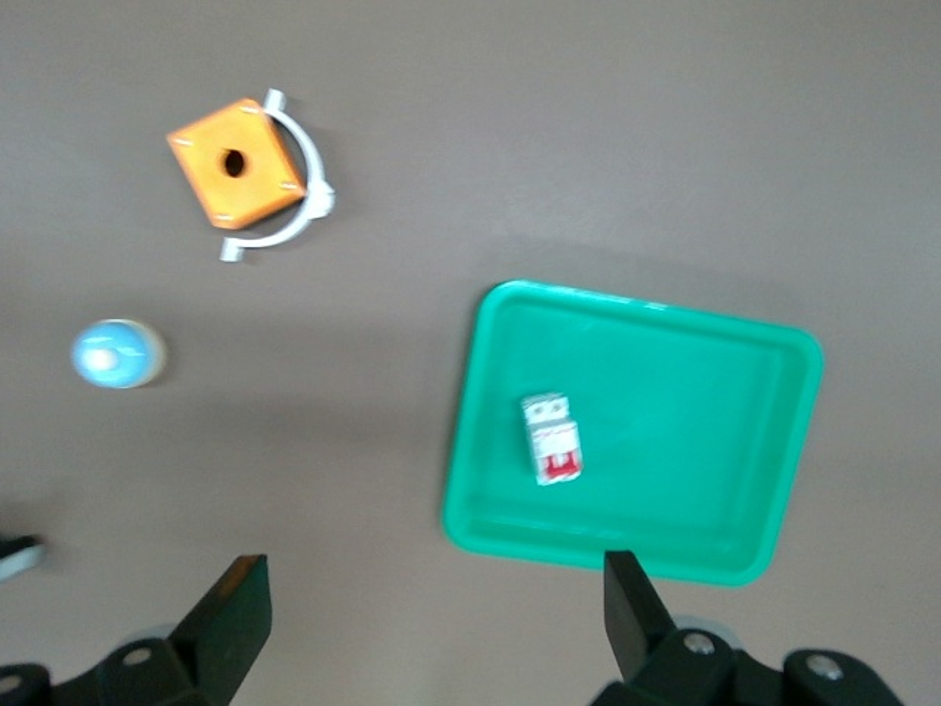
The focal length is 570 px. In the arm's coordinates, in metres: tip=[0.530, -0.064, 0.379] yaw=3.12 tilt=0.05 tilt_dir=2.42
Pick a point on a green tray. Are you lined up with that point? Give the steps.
Green tray: pixel (691, 403)
Going straight down, the gripper lands at: (444, 360)
Offset right in the image ≈ 0.239 m
Offset up in the image ≈ -0.047 m
Image right, in the arm's axes = (cos(yaw), sin(yaw)) = (cos(3.12), sin(3.12)) = (-1.000, 0.022)
Image up, in the arm's axes = (-sin(yaw), cos(yaw)) = (-0.022, -1.000)
Move = offset right × image right + offset up × image up = 0.239 × (-1.000, 0.022) + (-0.047) × (-0.022, -1.000) = (-0.238, 0.052) m
New position = tip + move = (0.530, -0.064) + (-0.238, 0.052) = (0.292, -0.012) m
Distance to move = √((-0.238)² + 0.052²) = 0.244 m
Lined up (within 0.02 m)? 0.244 ≥ 0.02, so no
